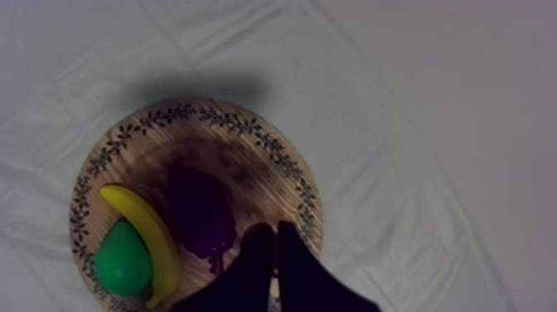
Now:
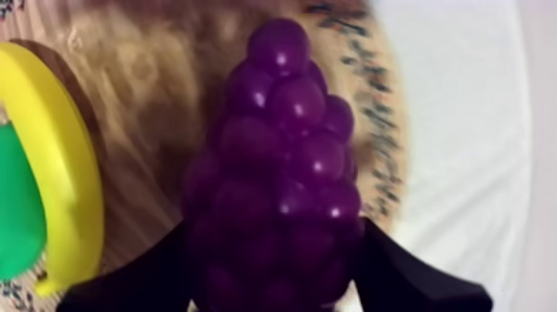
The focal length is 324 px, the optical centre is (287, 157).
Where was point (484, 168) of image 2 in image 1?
[379, 160]
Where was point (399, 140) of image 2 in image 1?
[312, 166]
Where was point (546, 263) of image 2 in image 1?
[481, 201]
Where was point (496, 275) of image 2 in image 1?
[435, 222]
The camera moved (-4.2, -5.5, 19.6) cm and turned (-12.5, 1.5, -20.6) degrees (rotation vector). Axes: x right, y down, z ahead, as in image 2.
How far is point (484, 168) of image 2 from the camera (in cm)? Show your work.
Match in image 1: (379, 160)
Lens distortion: too large to triangulate
Depth by eye ≈ 23.2 cm
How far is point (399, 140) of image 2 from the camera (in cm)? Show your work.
Match in image 1: (312, 166)
Lens distortion: too large to triangulate
Depth by eye ≈ 20.0 cm
